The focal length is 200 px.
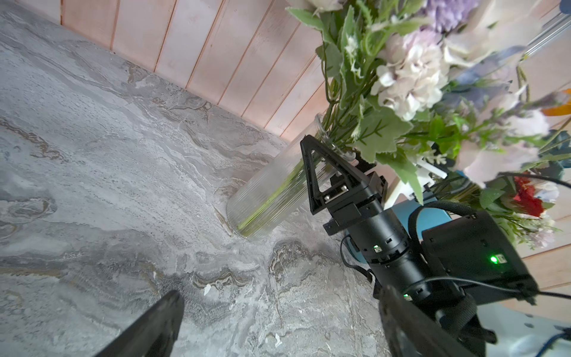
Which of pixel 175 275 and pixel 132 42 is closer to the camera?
pixel 175 275

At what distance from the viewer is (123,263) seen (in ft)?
0.69

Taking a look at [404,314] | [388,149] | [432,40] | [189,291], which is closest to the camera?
[404,314]

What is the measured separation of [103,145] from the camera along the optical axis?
259mm

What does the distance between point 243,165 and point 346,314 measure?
1.113 feet

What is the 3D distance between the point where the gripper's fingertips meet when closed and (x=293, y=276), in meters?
0.27

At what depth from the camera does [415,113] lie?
154mm

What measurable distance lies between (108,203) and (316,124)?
256 mm

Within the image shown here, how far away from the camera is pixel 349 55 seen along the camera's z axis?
154 mm

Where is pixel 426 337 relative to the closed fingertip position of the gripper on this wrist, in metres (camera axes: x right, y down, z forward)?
(0.048, -0.005, -0.030)

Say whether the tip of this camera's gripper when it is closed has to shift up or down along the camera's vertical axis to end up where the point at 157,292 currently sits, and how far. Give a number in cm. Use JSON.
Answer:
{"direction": "down", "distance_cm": 5.8}

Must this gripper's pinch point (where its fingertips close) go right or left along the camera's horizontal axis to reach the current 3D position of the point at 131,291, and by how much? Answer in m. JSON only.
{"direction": "left", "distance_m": 0.149}

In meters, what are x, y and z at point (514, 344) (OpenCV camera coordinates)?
(0.215, 0.137, 0.183)

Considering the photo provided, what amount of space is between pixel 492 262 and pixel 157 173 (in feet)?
1.26

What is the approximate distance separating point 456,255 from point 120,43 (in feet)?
1.93

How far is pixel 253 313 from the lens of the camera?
0.888 feet

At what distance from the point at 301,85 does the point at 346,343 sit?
540 mm

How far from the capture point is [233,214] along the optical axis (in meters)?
0.32

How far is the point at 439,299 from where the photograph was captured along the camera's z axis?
20.5 cm

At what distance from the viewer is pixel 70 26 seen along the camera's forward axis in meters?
0.34

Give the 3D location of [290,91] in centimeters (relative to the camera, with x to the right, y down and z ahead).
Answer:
(2.8, -23.1, 53.6)

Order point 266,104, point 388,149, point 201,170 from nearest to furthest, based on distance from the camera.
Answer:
point 388,149 → point 201,170 → point 266,104

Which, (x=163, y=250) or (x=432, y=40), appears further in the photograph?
(x=163, y=250)

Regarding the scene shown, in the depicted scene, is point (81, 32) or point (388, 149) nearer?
point (388, 149)

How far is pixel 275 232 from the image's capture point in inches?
14.73

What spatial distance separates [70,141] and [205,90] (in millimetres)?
298

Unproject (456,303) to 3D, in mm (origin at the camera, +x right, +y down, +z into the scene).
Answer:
(177, 111, 199)
